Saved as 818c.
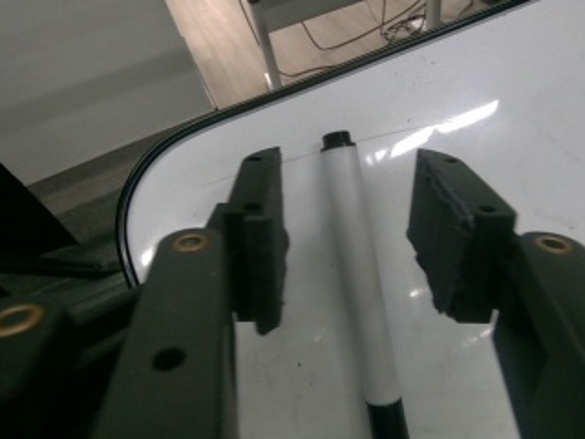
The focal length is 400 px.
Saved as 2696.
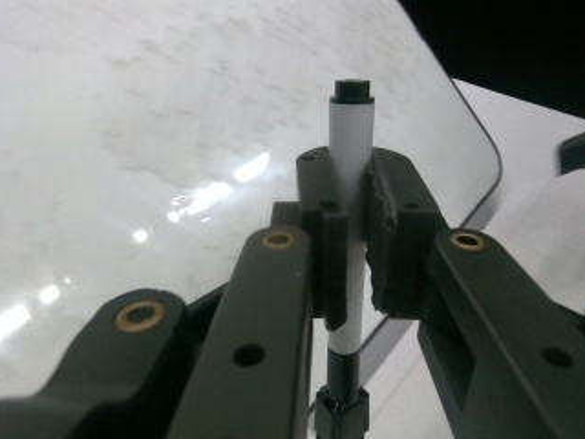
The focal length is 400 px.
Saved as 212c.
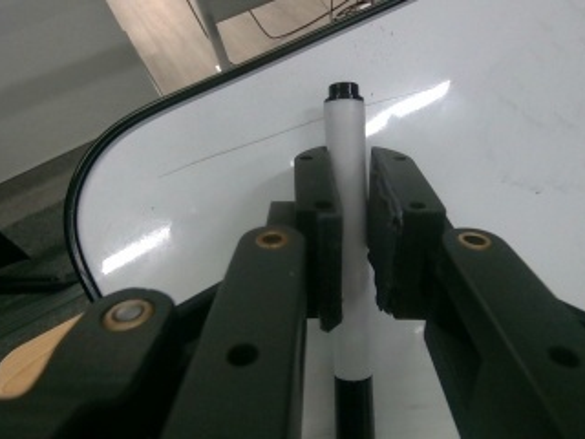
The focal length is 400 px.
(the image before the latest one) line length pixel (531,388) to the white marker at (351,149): 7.3cm.
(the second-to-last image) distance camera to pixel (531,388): 4.6cm.
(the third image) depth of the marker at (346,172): 10.6cm.
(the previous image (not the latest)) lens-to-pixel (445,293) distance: 7.3cm.
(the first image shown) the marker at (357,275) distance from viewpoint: 11.6cm.
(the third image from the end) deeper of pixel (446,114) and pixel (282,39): Pixel (282,39).
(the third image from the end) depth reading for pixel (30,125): 120.6cm.
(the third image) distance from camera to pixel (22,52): 110.5cm.
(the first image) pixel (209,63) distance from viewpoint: 131.4cm.
